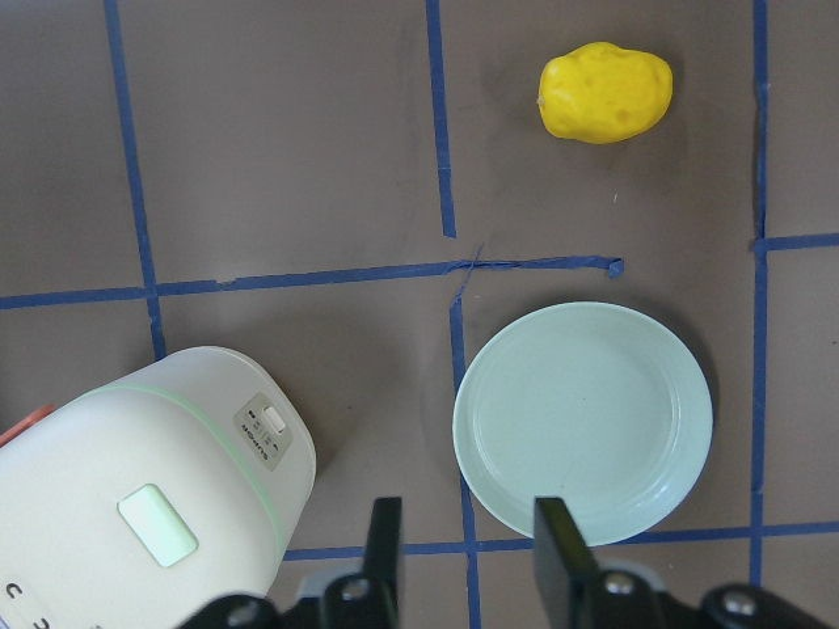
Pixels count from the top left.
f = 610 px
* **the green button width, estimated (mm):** 25
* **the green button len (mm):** 44
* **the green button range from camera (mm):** 323
